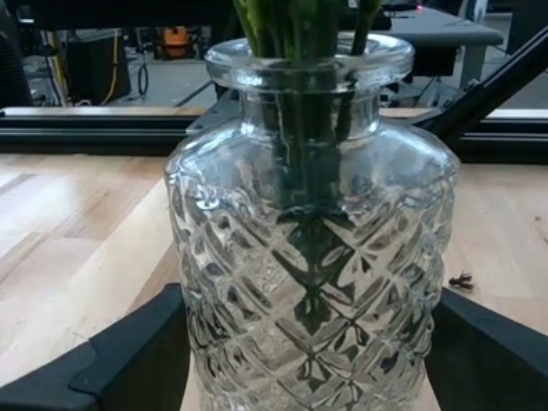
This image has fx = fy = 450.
1. As seen in the photo, which lies farther from the camera: the surface at x=444, y=157 or the surface at x=54, y=241?
A. the surface at x=54, y=241
B. the surface at x=444, y=157
A
2. Next, the distance between the surface at x=54, y=241 and the surface at x=233, y=346.
A. 70 cm
B. 41 cm
C. 24 cm
C
3. Which has the lower depth value, the surface at x=119, y=404 or the surface at x=0, y=285?
A. the surface at x=119, y=404
B. the surface at x=0, y=285
A
4. Can you tell how far the surface at x=233, y=346 is from the camera?
A. 8 cm
B. 2 cm
C. 4 cm
D. 16 cm
A
